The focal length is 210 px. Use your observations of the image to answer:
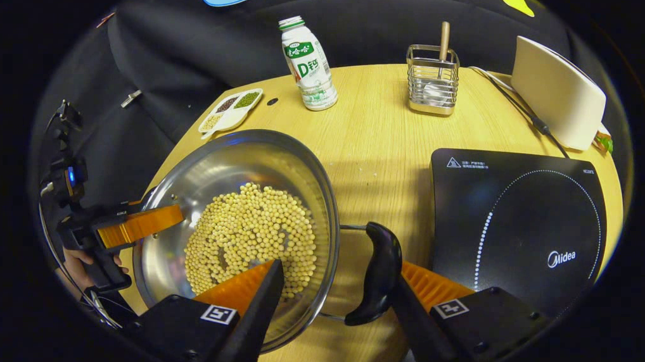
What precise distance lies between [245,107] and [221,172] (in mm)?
261

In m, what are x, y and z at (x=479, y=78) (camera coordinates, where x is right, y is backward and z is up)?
(0.376, -0.315, 0.278)

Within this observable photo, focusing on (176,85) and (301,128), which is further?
(176,85)

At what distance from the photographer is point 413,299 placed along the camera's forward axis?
3.35 inches

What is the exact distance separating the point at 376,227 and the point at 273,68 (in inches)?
27.13

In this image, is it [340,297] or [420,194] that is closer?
[340,297]

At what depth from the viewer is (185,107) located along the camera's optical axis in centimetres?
68.2

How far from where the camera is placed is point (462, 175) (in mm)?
162

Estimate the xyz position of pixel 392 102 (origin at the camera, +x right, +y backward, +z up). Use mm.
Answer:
(131, -340, 166)

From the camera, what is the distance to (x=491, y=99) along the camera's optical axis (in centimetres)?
27.0

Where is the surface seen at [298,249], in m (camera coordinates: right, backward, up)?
(-0.026, -0.200, -0.081)

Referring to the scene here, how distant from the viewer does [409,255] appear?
18.4 centimetres

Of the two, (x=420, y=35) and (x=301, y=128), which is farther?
(x=420, y=35)

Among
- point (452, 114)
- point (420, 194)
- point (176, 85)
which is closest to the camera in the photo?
point (420, 194)

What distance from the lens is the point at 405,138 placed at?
27.9cm

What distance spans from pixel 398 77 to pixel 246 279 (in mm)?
493

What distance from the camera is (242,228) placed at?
9.02 inches

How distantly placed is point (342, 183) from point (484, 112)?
0.977 ft

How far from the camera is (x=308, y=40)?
25.2 centimetres

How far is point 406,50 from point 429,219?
0.61 metres

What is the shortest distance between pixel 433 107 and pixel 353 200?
0.711 feet

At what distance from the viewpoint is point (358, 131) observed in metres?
0.32

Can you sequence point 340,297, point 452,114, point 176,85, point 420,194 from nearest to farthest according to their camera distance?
point 340,297
point 420,194
point 452,114
point 176,85
